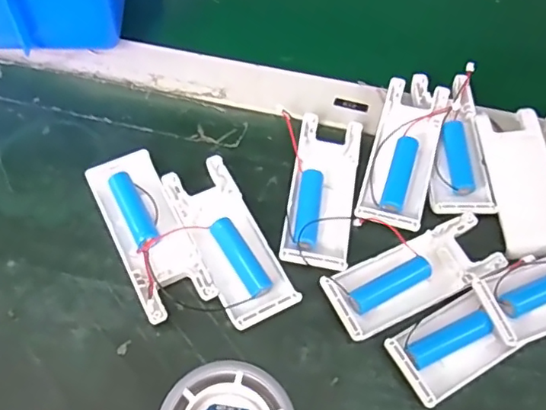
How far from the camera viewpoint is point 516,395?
295mm

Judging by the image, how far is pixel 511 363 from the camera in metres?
0.303

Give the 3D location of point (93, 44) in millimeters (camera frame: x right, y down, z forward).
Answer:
(-124, -110, 380)

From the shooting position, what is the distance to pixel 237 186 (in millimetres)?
340

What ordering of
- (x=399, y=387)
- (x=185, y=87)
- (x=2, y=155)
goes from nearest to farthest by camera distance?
(x=399, y=387) < (x=2, y=155) < (x=185, y=87)

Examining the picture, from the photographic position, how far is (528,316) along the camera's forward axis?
1.004 ft

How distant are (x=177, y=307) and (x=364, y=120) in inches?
6.99

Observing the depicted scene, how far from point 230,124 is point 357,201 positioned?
10.0 centimetres

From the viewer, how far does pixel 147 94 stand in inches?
14.70

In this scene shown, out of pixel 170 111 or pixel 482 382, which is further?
pixel 170 111

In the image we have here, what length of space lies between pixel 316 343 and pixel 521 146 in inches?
7.28

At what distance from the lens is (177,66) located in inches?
15.19

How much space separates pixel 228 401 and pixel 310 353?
7.2 cm

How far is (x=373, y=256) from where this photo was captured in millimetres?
326

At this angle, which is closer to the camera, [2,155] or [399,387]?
[399,387]

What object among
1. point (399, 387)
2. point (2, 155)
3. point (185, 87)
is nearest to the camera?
point (399, 387)

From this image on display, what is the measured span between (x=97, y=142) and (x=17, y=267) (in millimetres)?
93

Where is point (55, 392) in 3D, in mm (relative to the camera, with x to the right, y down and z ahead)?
(-110, 95, 280)

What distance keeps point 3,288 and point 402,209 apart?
0.233 meters

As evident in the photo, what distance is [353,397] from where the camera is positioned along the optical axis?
29.0cm

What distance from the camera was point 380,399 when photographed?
0.290 m

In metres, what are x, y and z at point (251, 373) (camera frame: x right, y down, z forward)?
(-0.009, 0.074, 0.243)

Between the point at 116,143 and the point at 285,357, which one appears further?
the point at 116,143
